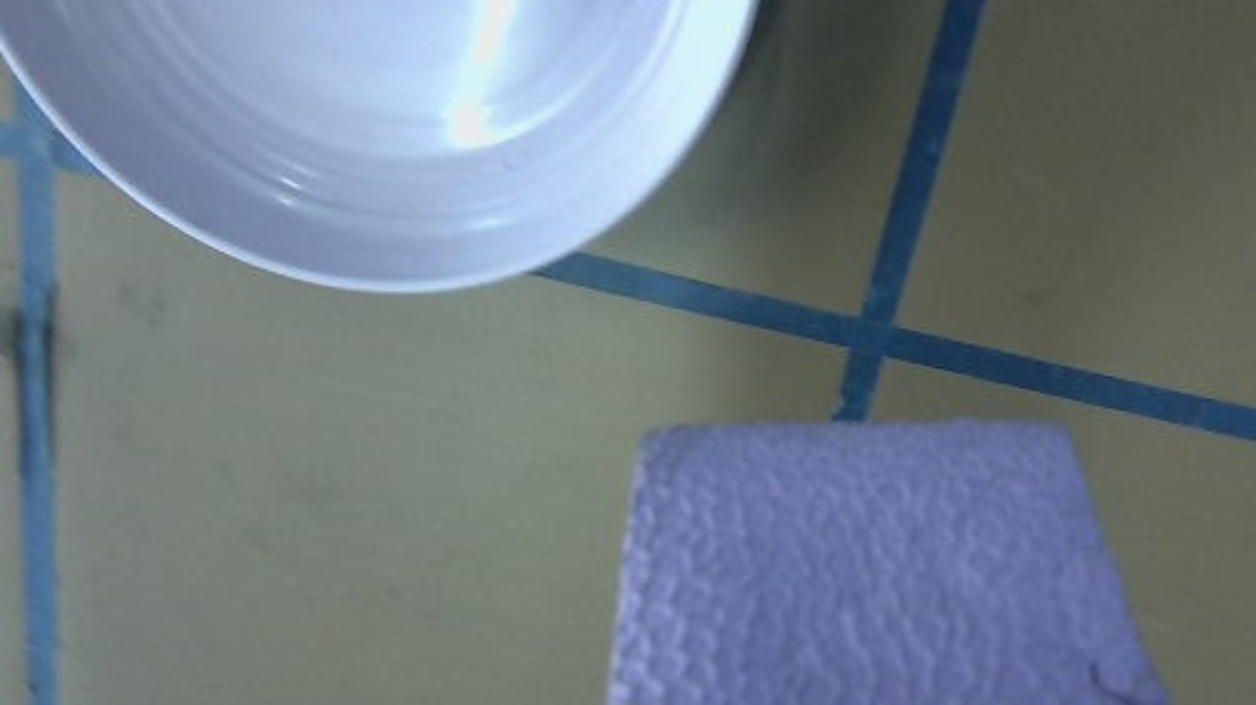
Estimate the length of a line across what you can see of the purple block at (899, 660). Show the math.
Actual size ≈ 5.9 cm
Edges: (614, 660), (1147, 660)
Size in the image = 1147 - 614 = 533 px
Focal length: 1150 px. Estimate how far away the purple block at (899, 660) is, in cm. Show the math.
Distance = focal length · actual size / size in the image = 1150 · 5.9 / 533 = 12.7 cm
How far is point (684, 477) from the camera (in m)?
0.16
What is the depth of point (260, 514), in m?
0.36
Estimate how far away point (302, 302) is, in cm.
33.3
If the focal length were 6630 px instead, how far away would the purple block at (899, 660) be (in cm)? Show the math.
Distance = focal length · actual size / size in the image = 6630 · 5.9 / 533 = 73.4 cm
